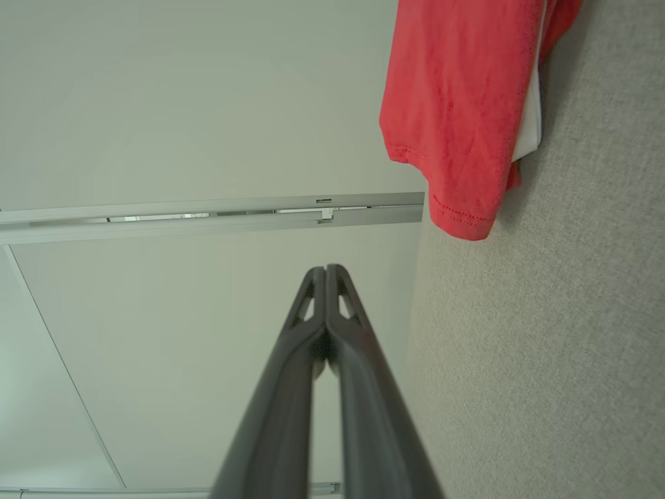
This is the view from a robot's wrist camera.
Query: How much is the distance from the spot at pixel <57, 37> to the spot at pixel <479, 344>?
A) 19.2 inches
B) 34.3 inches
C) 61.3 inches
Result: A) 19.2 inches
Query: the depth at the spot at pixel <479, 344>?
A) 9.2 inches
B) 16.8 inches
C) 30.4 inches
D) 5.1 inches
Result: A) 9.2 inches
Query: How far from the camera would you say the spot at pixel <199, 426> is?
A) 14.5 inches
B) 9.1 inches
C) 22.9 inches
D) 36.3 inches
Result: C) 22.9 inches
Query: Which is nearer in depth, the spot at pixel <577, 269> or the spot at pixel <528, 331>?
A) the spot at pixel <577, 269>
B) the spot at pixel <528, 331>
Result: A) the spot at pixel <577, 269>
